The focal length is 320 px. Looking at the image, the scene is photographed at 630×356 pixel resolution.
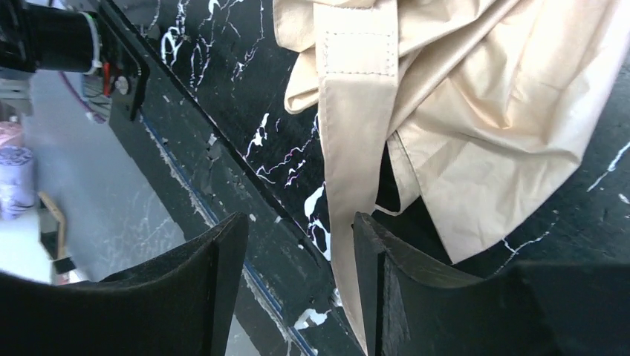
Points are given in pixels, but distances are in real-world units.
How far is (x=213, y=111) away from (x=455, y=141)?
0.19m

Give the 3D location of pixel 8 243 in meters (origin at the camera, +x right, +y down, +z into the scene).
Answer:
(-0.675, 0.137, 0.701)

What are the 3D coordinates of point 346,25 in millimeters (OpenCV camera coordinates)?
(12, -62, 127)

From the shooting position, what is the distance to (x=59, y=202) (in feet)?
1.94

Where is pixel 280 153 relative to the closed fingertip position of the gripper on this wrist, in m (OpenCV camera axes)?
(-0.016, -0.037, 0.074)

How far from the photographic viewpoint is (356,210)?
0.16 metres

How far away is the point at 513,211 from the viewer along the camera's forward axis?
0.13 m

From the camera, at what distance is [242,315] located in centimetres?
28.4

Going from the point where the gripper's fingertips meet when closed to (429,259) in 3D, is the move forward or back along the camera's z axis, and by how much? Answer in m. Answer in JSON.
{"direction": "back", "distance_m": 0.059}

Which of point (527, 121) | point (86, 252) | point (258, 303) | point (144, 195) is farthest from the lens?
point (86, 252)

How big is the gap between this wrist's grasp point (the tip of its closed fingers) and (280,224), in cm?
9.3

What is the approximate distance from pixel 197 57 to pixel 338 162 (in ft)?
0.60

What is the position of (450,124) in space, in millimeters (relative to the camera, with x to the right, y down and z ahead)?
(58, -25, 139)

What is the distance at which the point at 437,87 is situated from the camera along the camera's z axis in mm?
141

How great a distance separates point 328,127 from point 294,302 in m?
0.16

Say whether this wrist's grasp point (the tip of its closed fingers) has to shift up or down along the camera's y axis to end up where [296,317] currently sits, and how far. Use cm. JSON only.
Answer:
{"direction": "down", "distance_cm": 8.7}

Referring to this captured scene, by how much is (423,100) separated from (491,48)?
3.2 cm

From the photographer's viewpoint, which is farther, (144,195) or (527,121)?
(144,195)

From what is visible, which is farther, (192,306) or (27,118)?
(27,118)

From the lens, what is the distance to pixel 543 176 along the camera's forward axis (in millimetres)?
123

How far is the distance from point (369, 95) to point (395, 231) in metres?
0.08

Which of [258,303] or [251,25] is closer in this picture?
[251,25]

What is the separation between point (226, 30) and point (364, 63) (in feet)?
0.49

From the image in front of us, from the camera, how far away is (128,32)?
32.2 centimetres

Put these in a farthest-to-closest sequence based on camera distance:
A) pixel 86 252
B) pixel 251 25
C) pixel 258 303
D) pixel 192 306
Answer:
pixel 86 252 > pixel 258 303 > pixel 251 25 > pixel 192 306

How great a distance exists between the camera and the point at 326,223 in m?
0.21

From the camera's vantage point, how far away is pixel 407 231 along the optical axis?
17.5 centimetres
